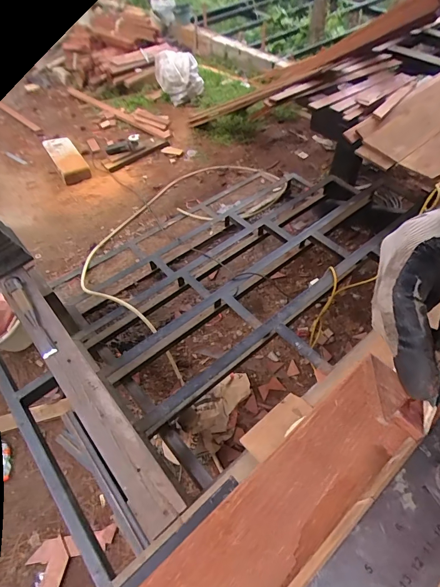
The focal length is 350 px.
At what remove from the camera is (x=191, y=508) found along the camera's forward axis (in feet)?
2.467

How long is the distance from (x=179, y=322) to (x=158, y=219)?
1.127m

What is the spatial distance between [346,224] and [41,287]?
173.0cm

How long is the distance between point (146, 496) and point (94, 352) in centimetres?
90.1

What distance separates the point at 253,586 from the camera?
20.9 centimetres

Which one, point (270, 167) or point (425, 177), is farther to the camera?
point (270, 167)

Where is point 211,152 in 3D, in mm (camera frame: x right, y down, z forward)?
(-62, -1086, 2700)

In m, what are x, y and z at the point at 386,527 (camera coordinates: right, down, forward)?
(0.085, 0.119, 0.178)

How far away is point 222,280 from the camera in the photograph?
6.371 ft

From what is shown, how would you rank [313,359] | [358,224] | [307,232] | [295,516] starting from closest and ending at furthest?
1. [295,516]
2. [313,359]
3. [307,232]
4. [358,224]

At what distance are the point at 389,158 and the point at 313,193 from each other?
64.8 centimetres

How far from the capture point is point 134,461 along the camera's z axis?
81.3 cm

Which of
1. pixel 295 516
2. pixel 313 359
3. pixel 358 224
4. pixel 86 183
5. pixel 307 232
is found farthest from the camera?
pixel 86 183

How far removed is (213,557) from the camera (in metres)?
0.218

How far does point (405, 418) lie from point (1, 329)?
1.753 meters

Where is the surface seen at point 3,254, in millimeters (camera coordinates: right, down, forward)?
(-694, -126, 1122)

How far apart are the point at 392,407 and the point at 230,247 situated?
1.589 m

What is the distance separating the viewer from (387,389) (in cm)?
27.9

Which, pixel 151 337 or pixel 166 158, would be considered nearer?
pixel 151 337

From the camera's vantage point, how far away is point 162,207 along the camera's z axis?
2.364 metres

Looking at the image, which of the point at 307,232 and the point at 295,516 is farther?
the point at 307,232

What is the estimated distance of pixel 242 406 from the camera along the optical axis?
1.543m

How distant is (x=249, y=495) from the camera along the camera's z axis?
0.777ft
